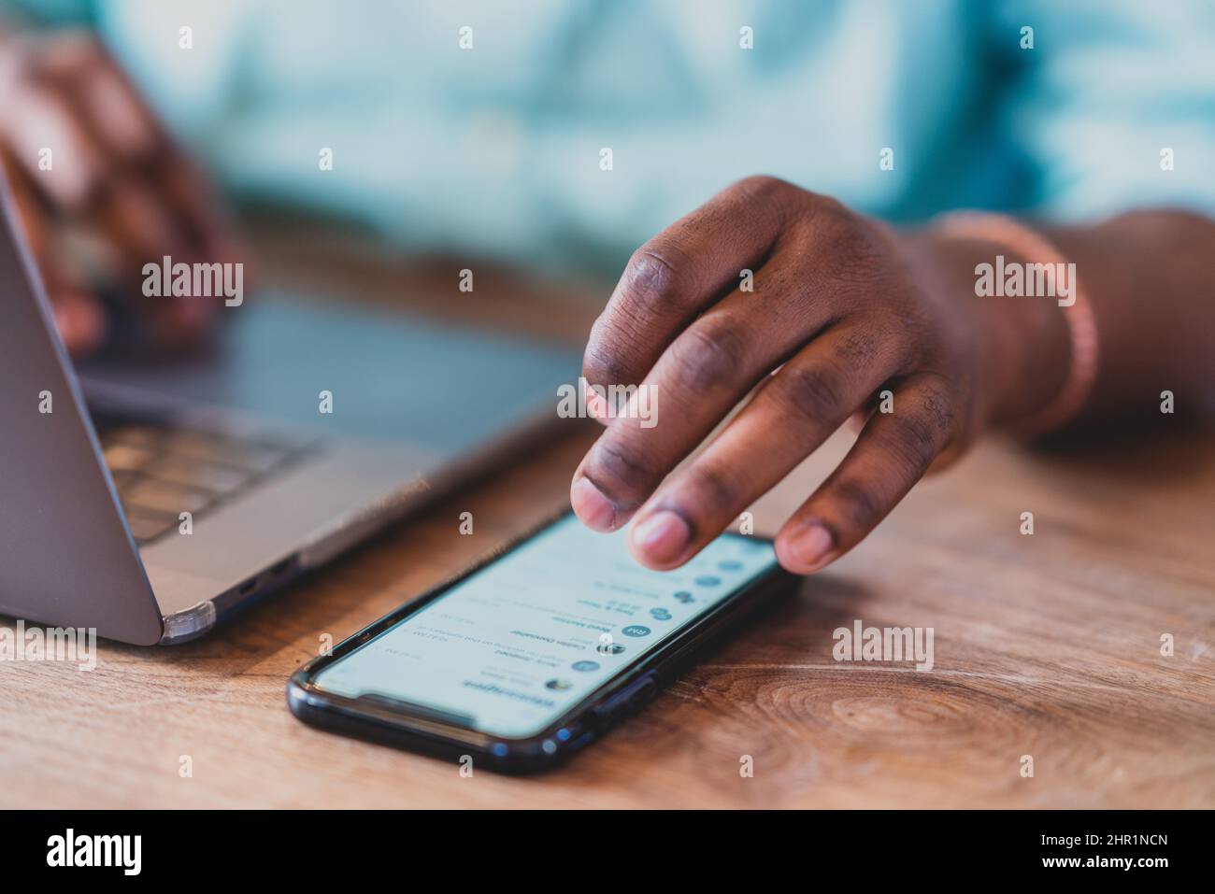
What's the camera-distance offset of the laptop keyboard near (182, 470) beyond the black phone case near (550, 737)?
13.1 cm
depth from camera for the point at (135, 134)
79.7 cm
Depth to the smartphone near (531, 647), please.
47.5 cm
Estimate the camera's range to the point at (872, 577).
55.0 cm
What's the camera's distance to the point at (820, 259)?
49.6 cm
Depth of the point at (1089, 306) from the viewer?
64.9 cm
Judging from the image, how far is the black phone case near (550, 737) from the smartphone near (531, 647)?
4.2 cm
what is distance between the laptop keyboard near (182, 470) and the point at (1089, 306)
32.8 cm
